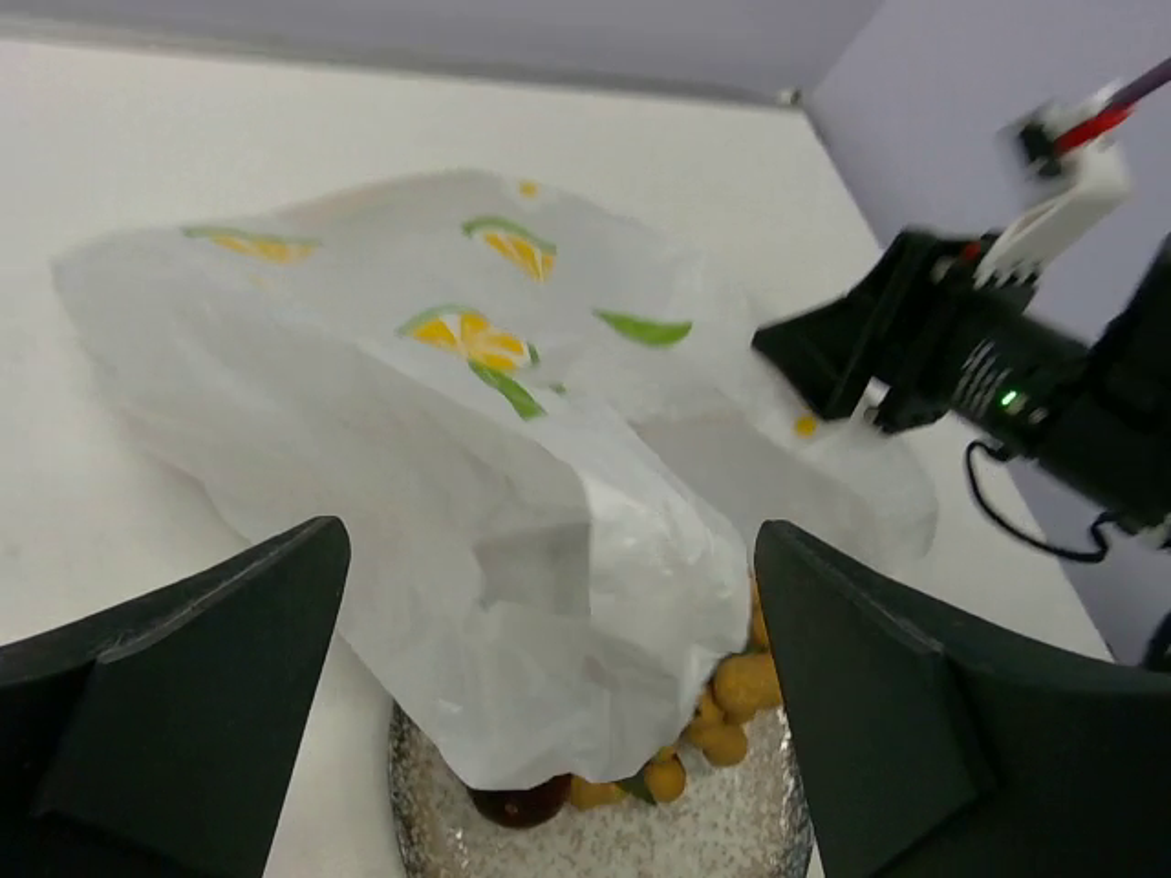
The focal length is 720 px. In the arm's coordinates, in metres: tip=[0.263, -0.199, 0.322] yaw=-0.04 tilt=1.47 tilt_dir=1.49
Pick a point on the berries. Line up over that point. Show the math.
Berries: pixel (732, 692)
Going straight down, the gripper lands at: (338, 756)
Gap right in the image ≈ 0.174 m
Gap up in the image ≈ 0.027 m
Image right, in the arm's axes = (cos(yaw), sin(yaw)) = (cos(-0.04), sin(-0.04)) = (0.999, -0.040)
Image up, in the arm's axes = (-sin(yaw), cos(yaw)) = (0.040, 0.999)
Move = gap right × image right + gap up × image up = 0.174 × (0.999, -0.040) + 0.027 × (0.040, 0.999) = (0.175, 0.020) m
Target = tip + move = (0.263, -0.199) + (0.175, 0.020) = (0.438, -0.179) m
Length of the move = √(0.175² + 0.020²) = 0.176 m
Lined up before moving (within 0.02 m)? 0.176 ≥ 0.02, so no
